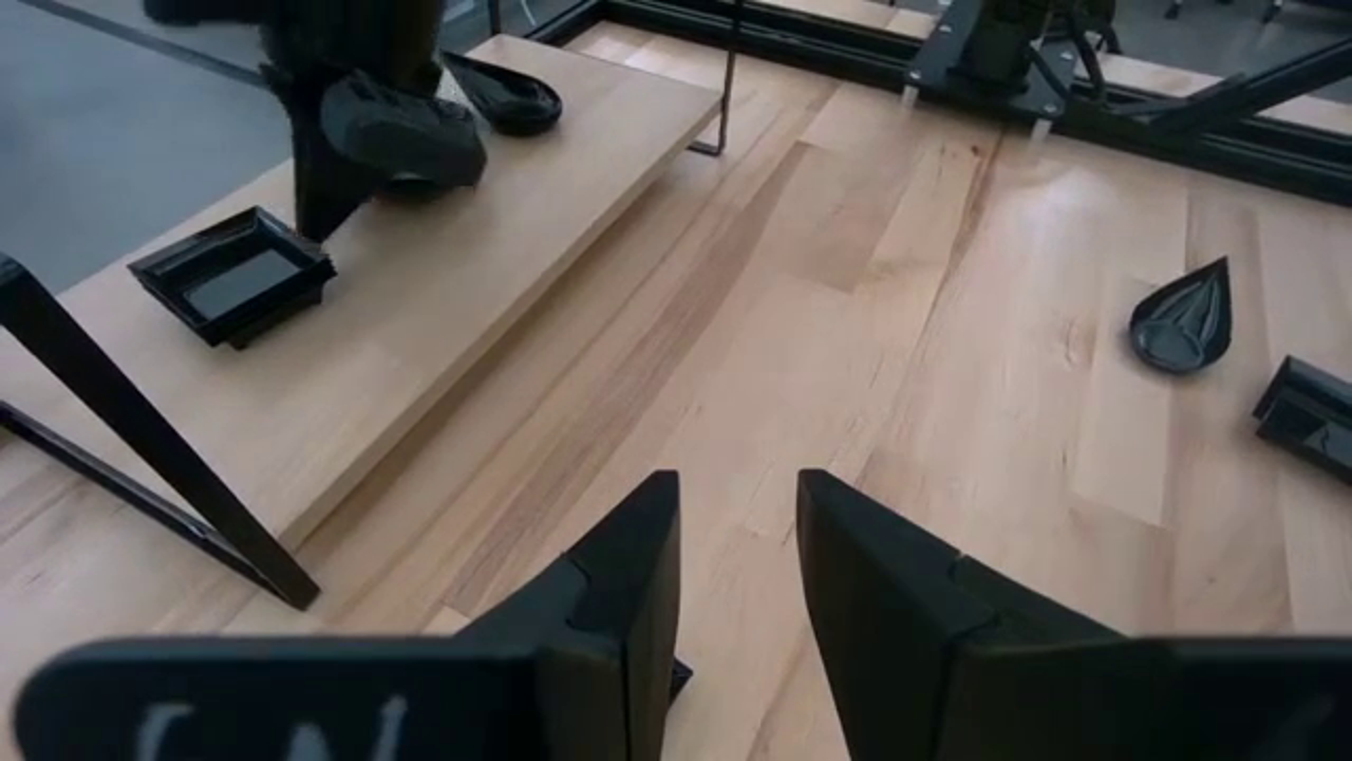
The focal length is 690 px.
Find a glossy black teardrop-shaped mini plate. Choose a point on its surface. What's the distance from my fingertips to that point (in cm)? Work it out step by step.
Where the fingertips would meet: pixel (744, 506), depth ~ 11.0 cm
Glossy black teardrop-shaped mini plate: pixel (1179, 318), depth ~ 39.2 cm
Forward = object depth - fingertip depth = 39.2 - 11.0 = 28.2 cm
Right of the fingertips ~ 27.8 cm
Down from the fingertips ~ -5.9 cm
Total distance = sqrt(forward**2 + right**2 + down**2) = sqrt(28.2**2 + 27.8**2 + (-5.9)**2) = 40.0 cm
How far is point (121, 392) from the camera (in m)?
0.17
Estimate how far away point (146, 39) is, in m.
2.48
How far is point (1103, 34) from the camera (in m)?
0.61
